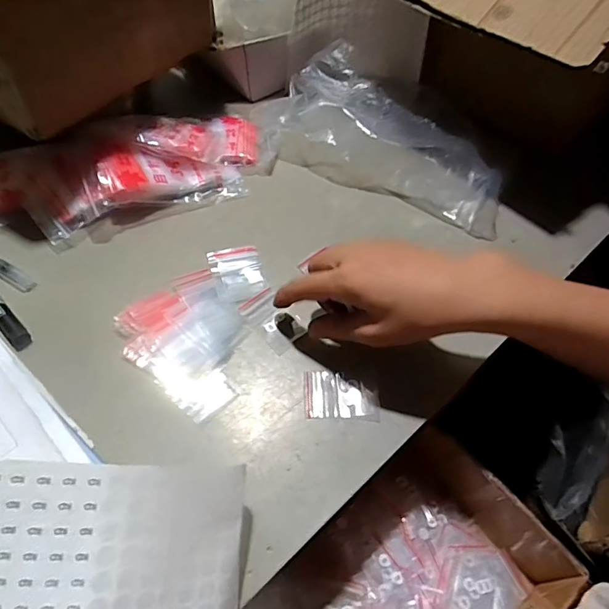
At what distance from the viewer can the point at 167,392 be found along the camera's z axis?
1.207 ft

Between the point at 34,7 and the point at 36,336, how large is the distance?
10.09 inches

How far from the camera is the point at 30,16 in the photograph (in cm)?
35.4

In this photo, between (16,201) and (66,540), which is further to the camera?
(16,201)

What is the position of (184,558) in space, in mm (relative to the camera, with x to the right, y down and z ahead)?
(-68, 144, 262)

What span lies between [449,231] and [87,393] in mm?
375

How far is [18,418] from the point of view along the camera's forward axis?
1.133 ft

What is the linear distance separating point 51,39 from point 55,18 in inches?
0.62

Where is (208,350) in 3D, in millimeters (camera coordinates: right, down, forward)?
(-80, 38, 386)

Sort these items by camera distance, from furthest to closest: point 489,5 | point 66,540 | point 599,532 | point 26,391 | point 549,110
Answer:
point 599,532, point 549,110, point 489,5, point 26,391, point 66,540

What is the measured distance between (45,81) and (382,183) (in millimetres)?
334

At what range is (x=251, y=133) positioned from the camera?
21.21 inches

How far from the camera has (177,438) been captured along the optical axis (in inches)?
13.71

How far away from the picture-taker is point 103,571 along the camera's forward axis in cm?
23.9

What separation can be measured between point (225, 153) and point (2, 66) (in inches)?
8.18

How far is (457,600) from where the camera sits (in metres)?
0.390

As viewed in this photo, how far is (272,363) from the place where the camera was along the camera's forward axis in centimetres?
39.0

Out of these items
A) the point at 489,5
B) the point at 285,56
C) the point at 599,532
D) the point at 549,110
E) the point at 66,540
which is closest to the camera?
the point at 66,540

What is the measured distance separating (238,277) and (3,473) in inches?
9.65

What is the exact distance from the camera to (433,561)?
0.410 metres

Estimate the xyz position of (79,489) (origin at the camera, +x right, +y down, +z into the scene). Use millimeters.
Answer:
(-117, 96, 241)

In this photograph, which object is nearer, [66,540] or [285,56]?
[66,540]

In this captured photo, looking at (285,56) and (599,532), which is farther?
(599,532)
